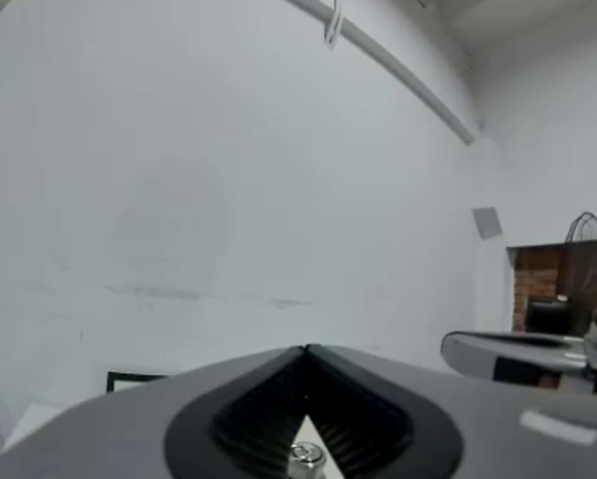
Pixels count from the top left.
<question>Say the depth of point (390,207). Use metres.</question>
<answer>0.846</answer>
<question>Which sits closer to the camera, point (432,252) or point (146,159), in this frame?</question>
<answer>point (146,159)</answer>
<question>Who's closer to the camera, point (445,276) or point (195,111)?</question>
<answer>point (195,111)</answer>
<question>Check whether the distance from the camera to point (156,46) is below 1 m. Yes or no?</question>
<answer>yes</answer>
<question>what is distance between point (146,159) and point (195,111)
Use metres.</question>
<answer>0.167</answer>
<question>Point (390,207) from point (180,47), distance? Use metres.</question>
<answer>0.818</answer>
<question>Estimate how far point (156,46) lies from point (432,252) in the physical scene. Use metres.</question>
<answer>1.200</answer>
